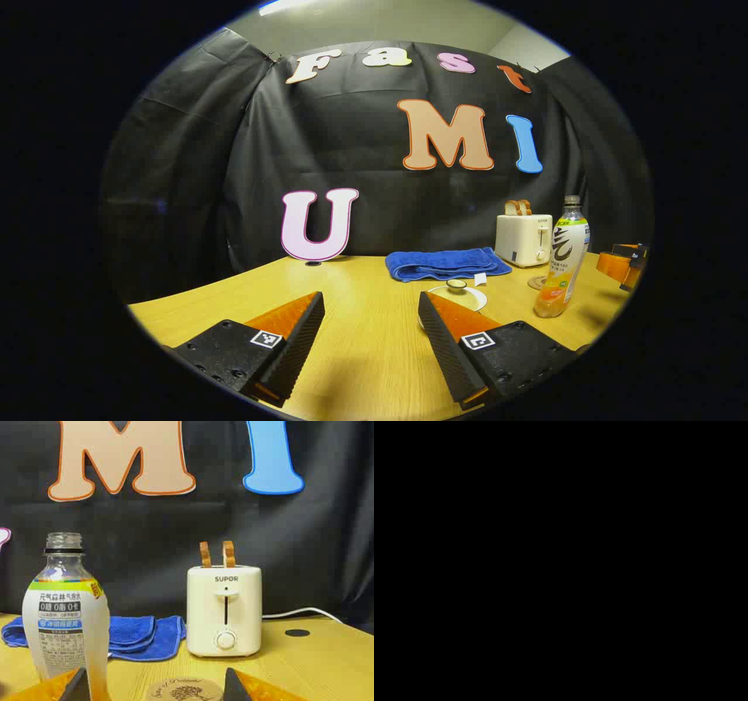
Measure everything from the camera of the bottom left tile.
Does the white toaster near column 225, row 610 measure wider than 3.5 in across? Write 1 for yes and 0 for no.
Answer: 1
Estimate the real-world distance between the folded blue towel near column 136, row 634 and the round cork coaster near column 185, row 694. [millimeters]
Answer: 235 mm.
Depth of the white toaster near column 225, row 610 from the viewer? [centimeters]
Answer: 42.8 cm.
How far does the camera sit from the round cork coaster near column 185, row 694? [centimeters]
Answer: 31.2 cm.
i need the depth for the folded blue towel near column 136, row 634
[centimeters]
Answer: 53.1 cm.
